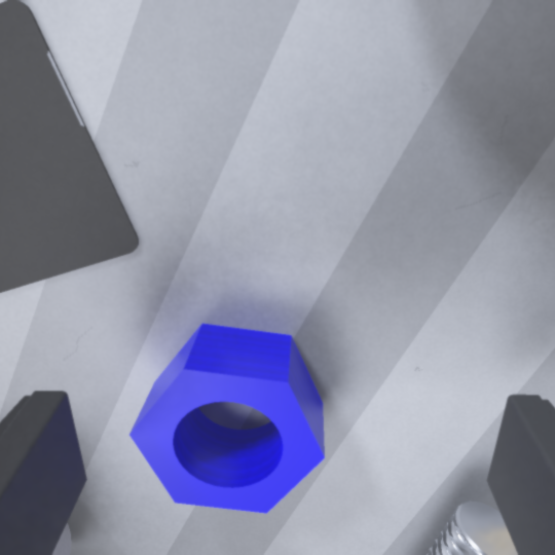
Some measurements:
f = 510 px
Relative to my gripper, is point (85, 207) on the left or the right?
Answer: left
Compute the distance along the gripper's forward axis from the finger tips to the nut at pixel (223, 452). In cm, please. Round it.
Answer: roughly 2 cm
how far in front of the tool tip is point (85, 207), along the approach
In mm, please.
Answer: roughly 32 mm
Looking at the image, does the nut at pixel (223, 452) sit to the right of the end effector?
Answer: no
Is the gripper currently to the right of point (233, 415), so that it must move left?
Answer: yes
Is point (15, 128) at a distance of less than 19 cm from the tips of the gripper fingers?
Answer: yes
